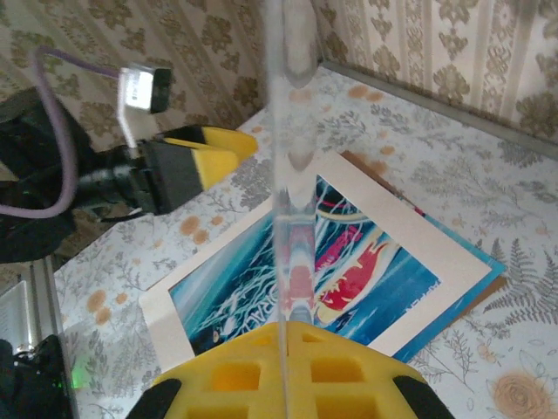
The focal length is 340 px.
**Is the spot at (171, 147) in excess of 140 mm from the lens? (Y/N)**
Y

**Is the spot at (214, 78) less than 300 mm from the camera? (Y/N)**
N

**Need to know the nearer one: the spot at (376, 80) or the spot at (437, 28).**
spot at (437, 28)

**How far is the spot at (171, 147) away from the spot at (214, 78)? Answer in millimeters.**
505

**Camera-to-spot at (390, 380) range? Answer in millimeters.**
61

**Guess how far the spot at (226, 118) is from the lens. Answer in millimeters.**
782

